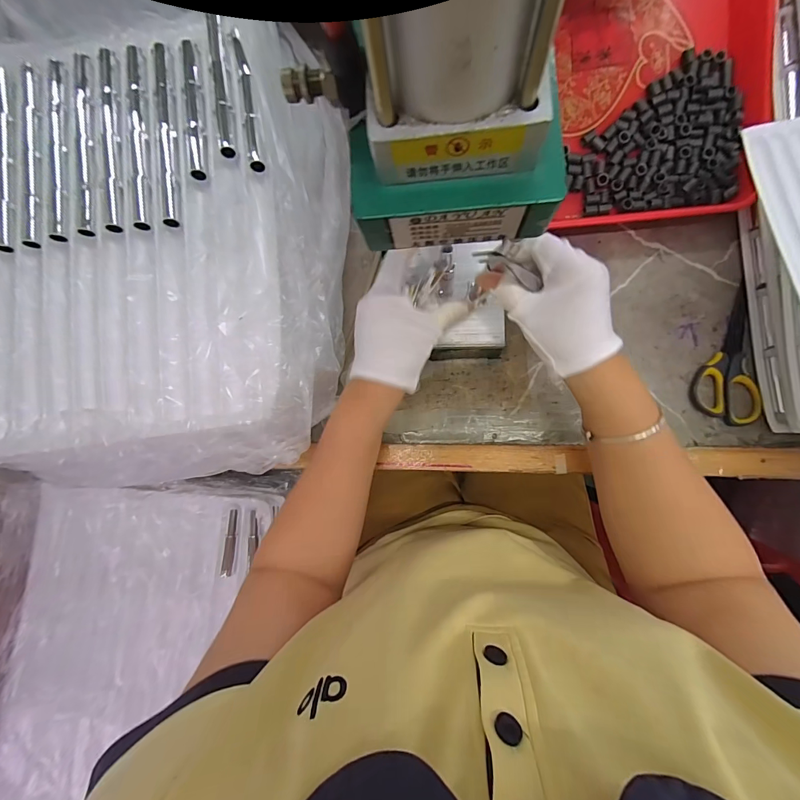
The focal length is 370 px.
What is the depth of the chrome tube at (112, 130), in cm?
37.3
